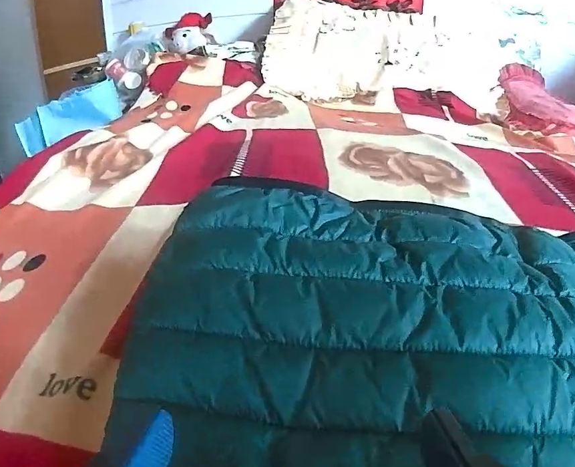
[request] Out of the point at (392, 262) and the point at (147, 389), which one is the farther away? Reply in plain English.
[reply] Between the point at (392, 262) and the point at (147, 389), the one lying at greater depth is the point at (392, 262).
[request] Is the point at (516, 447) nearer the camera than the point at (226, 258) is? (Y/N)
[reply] Y
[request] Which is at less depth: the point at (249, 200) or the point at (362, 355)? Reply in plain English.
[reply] Depth-wise, of the point at (249, 200) and the point at (362, 355), the nearer is the point at (362, 355).
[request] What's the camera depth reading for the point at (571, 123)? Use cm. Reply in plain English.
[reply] The distance from the camera to the point at (571, 123) is 91.9 cm.
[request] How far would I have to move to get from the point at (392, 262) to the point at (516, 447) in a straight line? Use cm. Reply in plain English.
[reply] The point at (516, 447) lies at a distance from the point at (392, 262) of about 11.7 cm.
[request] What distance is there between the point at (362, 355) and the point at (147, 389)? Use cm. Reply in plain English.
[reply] A string stretched from the point at (362, 355) to the point at (147, 389) would measure 10.2 cm.
